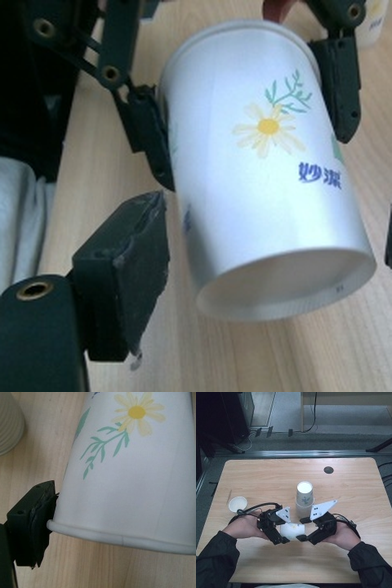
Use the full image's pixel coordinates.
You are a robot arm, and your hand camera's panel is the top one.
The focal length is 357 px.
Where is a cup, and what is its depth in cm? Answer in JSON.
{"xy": [263, 188], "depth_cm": 8.1}
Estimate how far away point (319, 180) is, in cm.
8.4
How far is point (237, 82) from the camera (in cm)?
9.3
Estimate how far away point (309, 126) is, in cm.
9.0
